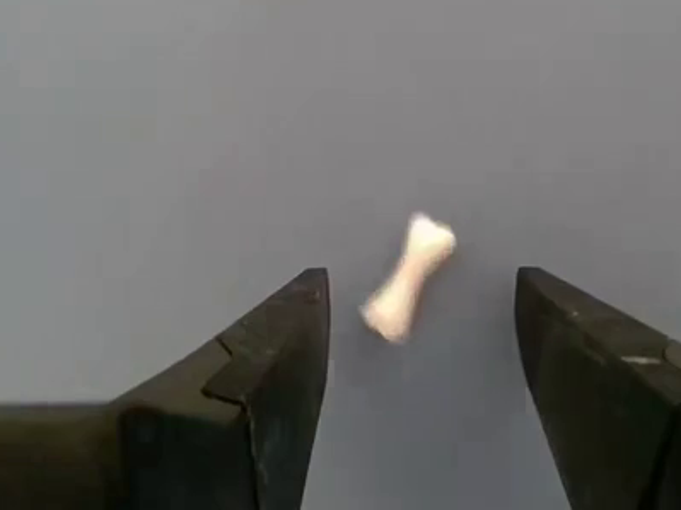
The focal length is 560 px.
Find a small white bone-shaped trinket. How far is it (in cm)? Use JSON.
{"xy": [410, 278], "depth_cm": 11.8}
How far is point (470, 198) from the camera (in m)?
0.122
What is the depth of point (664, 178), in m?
0.118
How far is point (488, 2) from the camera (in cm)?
13.0
